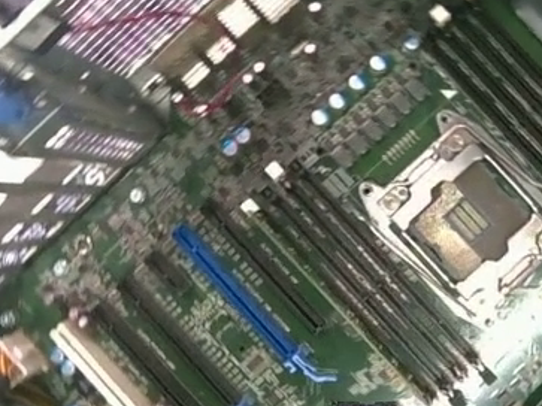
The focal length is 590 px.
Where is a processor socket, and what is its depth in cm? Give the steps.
Location: (462, 214)
Endpoints: (413, 162), (527, 276)
Size in the image = sqrt((527 - 413)^2 + (276 - 162)^2) = 161 px
True size ≈ 8.4 cm
Distance from the camera = focal length * true size / size in the image = 590 * 8.4 / 161 = 30.8 cm
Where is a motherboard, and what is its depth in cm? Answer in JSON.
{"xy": [385, 205], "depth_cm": 30.7}
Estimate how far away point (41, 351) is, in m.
0.321
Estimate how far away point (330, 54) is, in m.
0.313
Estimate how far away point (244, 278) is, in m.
0.316
